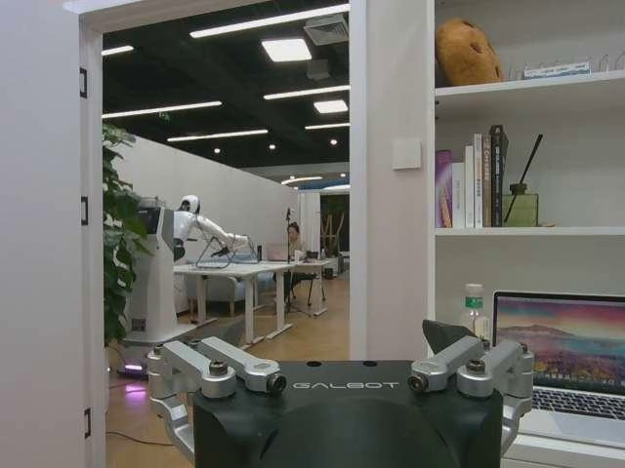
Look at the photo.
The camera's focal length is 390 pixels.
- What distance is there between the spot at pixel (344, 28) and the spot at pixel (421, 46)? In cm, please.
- 362 centimeters
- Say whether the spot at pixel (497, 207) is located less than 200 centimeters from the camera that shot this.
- Yes
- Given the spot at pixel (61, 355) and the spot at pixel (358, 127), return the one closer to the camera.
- The spot at pixel (358, 127)
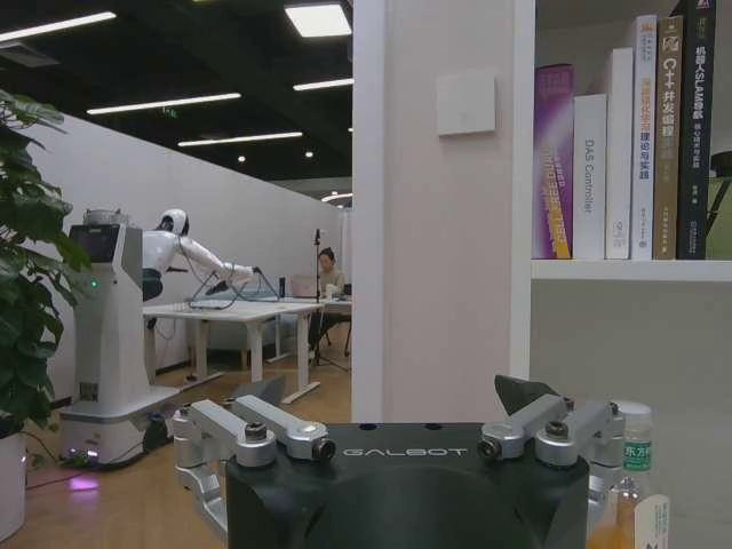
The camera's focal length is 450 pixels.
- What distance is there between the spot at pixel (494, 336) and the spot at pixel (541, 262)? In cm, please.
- 27 centimeters
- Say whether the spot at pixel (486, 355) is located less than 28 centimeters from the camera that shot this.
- No
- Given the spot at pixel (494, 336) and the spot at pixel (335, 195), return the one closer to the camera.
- The spot at pixel (494, 336)
